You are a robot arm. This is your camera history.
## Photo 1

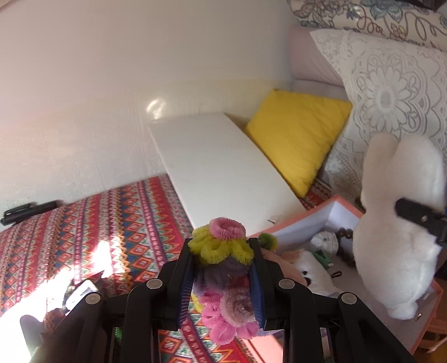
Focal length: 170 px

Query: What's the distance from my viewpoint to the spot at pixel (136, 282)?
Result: Roughly 0.277 m
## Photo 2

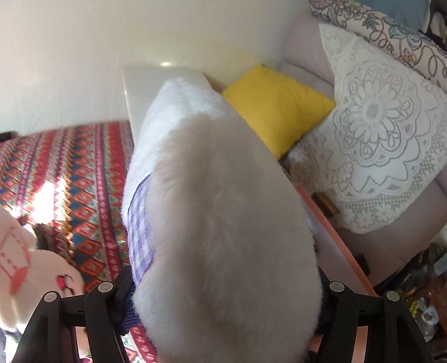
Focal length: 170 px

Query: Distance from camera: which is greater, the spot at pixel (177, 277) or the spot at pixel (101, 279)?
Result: The spot at pixel (101, 279)
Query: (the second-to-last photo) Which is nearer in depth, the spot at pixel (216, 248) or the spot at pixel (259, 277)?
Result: The spot at pixel (259, 277)
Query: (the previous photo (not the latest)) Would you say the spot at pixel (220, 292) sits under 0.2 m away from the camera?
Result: Yes
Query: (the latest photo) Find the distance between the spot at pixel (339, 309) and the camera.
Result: Roughly 0.047 m
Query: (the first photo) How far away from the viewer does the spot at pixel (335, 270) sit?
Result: Roughly 0.341 m
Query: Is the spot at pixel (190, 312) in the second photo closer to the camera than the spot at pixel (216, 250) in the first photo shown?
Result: Yes
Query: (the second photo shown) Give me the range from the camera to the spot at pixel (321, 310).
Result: Roughly 0.053 m
